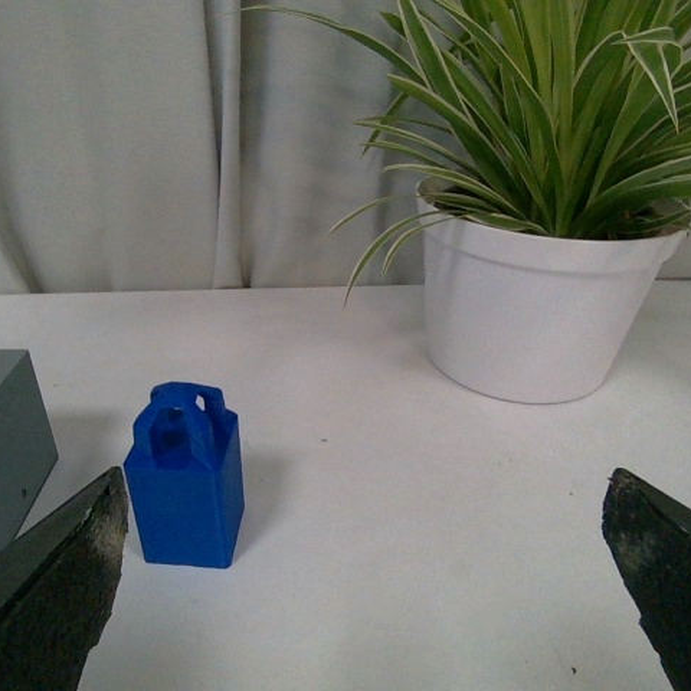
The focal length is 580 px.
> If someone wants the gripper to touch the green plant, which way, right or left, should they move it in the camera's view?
Right.
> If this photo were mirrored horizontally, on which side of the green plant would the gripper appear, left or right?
Right.
